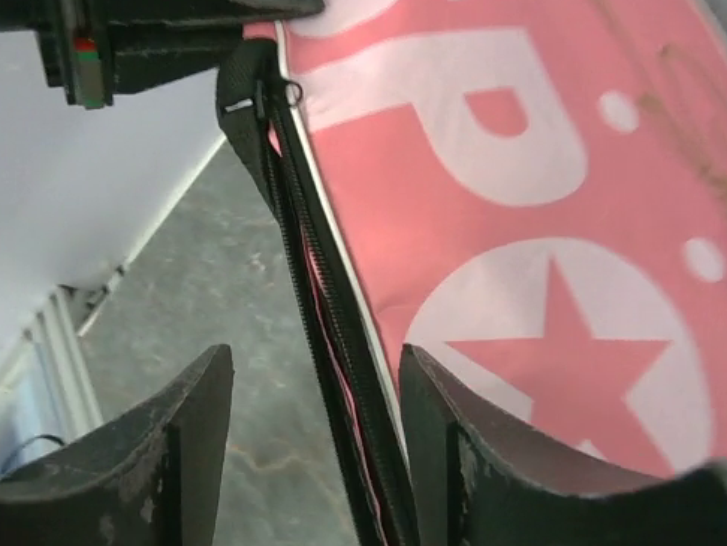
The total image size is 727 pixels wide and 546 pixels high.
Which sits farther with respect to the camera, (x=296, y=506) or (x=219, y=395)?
(x=296, y=506)

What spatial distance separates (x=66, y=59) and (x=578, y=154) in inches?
7.47

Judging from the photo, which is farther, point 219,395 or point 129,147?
point 129,147

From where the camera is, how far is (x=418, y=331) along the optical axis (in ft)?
0.584

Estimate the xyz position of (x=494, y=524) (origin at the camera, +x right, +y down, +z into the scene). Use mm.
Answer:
(15, 29, 69)

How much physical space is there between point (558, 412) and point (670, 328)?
59 millimetres

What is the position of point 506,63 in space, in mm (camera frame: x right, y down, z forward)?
(55, -80, 229)

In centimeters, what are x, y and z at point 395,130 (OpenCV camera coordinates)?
(1.1, -4.9, 20.3)

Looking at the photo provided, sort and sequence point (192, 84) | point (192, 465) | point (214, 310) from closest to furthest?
1. point (192, 465)
2. point (214, 310)
3. point (192, 84)

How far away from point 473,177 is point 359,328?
6.7 centimetres

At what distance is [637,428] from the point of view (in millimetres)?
188

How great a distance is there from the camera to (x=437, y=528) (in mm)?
101

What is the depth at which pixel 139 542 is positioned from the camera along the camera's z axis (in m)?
0.069

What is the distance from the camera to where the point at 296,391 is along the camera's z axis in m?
0.418

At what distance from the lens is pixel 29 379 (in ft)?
2.044

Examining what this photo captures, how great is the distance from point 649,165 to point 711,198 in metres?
0.032

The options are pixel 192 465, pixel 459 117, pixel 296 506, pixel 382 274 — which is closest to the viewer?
pixel 192 465

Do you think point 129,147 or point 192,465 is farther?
point 129,147

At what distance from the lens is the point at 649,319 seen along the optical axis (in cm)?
20.5

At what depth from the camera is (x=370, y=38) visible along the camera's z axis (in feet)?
0.721

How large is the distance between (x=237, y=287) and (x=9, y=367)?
369 millimetres

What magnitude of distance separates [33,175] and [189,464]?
21.27 inches

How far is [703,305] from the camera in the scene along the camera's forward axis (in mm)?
218
